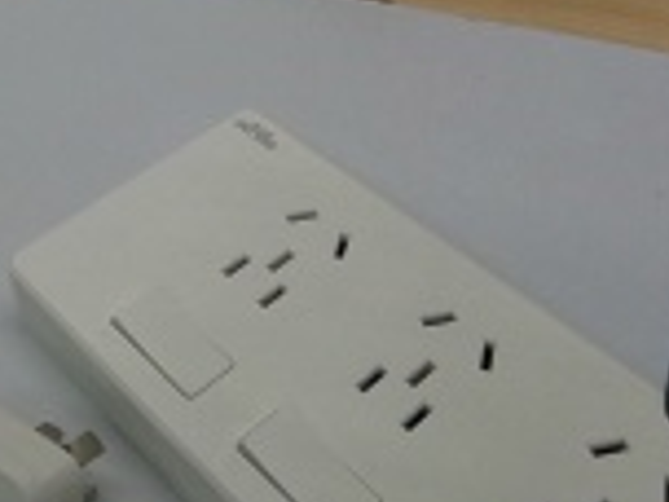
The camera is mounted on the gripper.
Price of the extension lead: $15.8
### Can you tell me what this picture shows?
It shows a white power strip with sockets and switches on a pale grey surface, with part of a plug at the lower left.

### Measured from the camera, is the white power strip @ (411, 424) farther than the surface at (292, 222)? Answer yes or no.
no

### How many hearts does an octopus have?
An octopus has three hearts.

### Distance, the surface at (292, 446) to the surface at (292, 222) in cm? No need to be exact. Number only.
6

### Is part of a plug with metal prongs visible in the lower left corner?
Yes, it is.

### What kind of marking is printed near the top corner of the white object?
There is a small, blurry dark marking that is too unclear to read.

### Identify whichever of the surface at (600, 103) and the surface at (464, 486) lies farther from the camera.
surface at (600, 103)

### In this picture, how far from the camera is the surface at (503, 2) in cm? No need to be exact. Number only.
39

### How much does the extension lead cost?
It costs $15.8.

